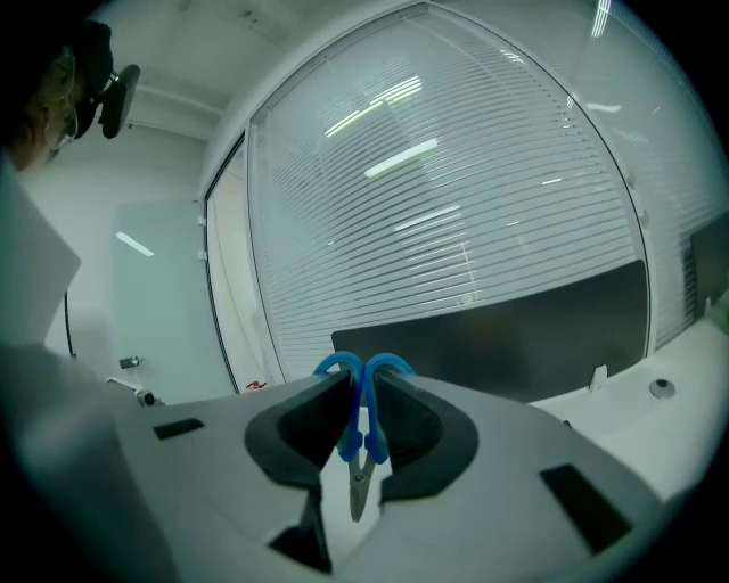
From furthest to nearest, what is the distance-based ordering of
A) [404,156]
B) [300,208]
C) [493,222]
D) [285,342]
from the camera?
[285,342], [300,208], [404,156], [493,222]

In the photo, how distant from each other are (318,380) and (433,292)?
33.2 cm

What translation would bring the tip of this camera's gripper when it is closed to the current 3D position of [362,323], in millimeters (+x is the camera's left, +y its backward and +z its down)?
(-5, -347, 41)

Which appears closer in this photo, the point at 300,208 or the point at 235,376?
the point at 300,208

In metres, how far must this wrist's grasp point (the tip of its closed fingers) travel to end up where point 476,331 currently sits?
0.292

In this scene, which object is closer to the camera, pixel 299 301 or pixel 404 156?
pixel 404 156

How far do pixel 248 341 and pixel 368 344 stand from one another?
144.9cm

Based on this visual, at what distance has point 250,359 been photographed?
1329mm

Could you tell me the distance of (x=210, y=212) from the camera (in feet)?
3.737

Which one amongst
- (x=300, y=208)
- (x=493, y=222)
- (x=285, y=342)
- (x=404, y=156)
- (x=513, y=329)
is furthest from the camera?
(x=285, y=342)

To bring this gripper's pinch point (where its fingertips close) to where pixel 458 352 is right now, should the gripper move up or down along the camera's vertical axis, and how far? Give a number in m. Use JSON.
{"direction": "down", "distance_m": 0.076}

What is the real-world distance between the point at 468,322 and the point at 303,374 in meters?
0.579

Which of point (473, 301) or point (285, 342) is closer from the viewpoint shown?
point (473, 301)

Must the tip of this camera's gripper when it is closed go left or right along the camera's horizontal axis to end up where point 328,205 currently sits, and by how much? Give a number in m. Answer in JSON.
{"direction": "left", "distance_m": 0.098}

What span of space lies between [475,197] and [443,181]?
7.9cm

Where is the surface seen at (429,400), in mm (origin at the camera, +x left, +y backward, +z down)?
(-30, -67, 50)

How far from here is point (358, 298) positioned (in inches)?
17.94

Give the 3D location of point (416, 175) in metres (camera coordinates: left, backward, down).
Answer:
(-0.124, -0.354, -0.266)

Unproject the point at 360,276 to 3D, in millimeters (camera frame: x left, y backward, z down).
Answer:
(8, -447, -33)

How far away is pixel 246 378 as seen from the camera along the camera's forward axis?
125.3cm

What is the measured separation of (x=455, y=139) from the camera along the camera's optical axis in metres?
0.297

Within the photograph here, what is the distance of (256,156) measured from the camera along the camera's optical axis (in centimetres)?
69.1

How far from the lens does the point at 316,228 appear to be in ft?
1.672

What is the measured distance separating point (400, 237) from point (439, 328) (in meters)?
0.220

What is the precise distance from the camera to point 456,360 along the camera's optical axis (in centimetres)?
31.3

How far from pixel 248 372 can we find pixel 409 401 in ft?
5.694

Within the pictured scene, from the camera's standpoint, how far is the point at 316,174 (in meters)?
0.500
